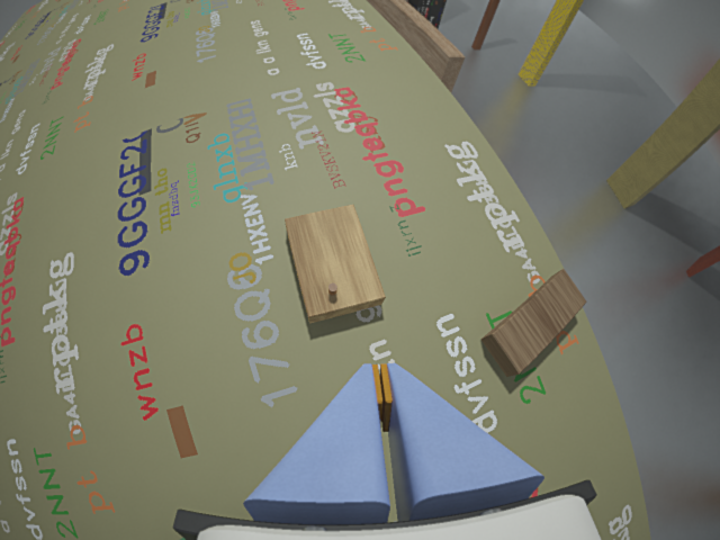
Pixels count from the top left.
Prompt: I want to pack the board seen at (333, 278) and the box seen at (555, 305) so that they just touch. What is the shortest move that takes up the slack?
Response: 0.067 m

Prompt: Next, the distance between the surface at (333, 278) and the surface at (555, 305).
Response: 0.147 m

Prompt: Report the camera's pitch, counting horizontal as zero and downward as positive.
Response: 67 degrees

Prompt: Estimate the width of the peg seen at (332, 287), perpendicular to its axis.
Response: 0.005 m

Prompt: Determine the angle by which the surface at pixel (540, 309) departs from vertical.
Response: 90 degrees

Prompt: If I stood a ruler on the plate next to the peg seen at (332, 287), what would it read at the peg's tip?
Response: 0.007 m

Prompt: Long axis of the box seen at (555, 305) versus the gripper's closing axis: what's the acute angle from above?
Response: 32 degrees

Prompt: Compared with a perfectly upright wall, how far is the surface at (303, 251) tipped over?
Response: 90 degrees

